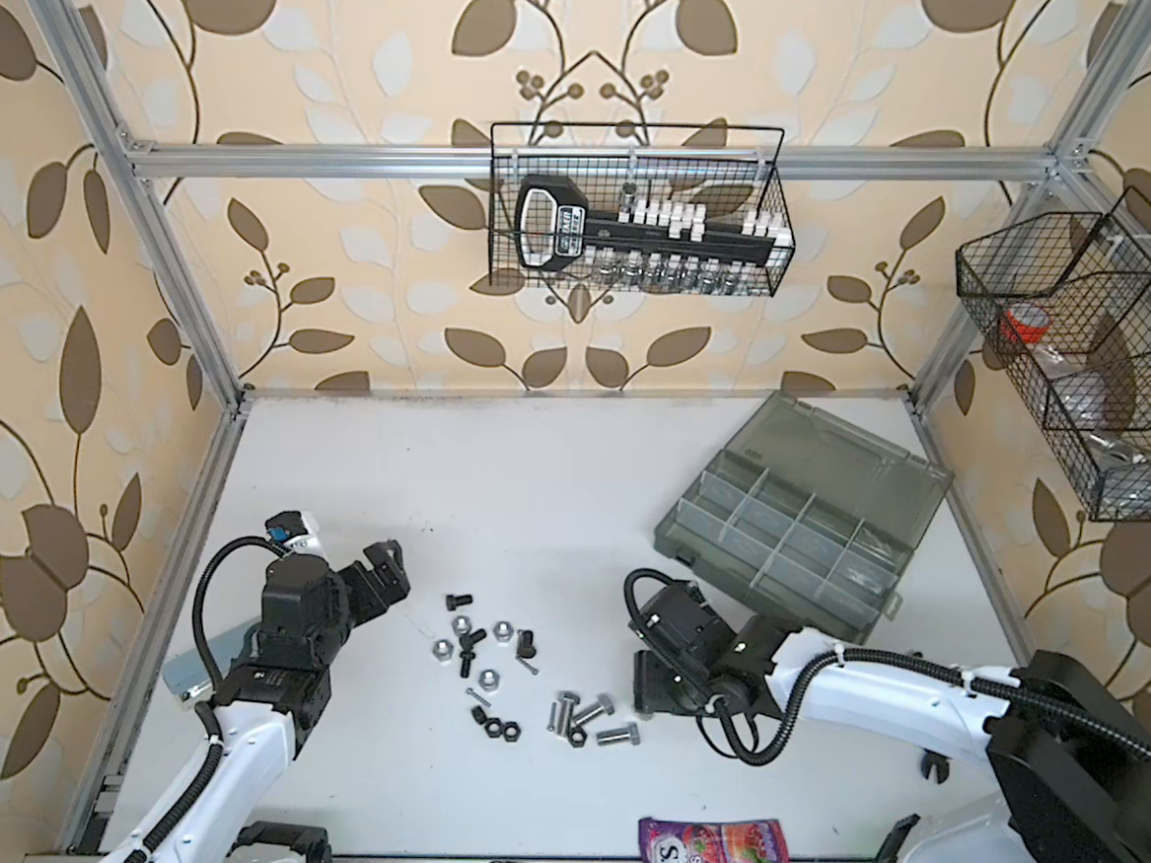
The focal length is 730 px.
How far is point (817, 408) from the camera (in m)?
1.200
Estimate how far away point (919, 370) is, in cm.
122.1
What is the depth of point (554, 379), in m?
1.248
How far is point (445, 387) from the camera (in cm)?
125.4
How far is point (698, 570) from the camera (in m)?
0.996
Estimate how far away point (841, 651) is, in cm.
56.0
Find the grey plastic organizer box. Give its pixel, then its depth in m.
(808, 514), 1.059 m
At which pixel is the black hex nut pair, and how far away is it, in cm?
(494, 728), 87.5 cm
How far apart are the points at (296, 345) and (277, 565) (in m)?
0.617
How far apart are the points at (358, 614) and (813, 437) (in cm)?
78.0
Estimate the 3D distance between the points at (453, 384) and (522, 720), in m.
0.596
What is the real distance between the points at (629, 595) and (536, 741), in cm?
26.5
